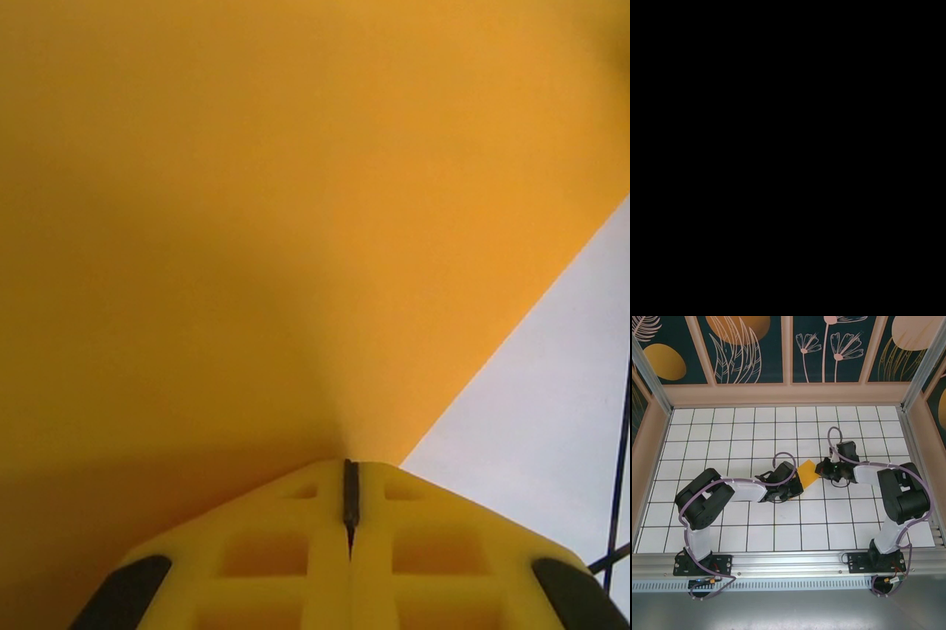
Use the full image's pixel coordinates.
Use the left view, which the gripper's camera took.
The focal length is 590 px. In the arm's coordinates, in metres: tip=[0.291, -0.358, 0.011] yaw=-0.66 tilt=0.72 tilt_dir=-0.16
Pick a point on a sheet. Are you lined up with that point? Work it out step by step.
Sheet: at (244, 188)
Where the gripper would land, going straight down: (345, 487)
Offset right in the image ≈ -0.018 m
Offset up in the image ≈ 0.048 m
Image right, in the arm's axes = (cos(yaw), sin(yaw)) = (cos(-0.66), sin(-0.66)) = (0.790, -0.613)
Image up, in the arm's axes = (-sin(yaw), cos(yaw)) = (0.613, 0.790)
Move = offset right · image right + offset up · image up = -0.018 · (0.790, -0.613) + 0.048 · (0.613, 0.790) = (0.015, 0.049) m
Goal = tip + move = (0.291, -0.358) + (0.015, 0.049) = (0.306, -0.309) m
Distance to move = √(0.015² + 0.049²) = 0.051 m
Lined up (within 0.02 m)? 0.051 ≥ 0.02, so no
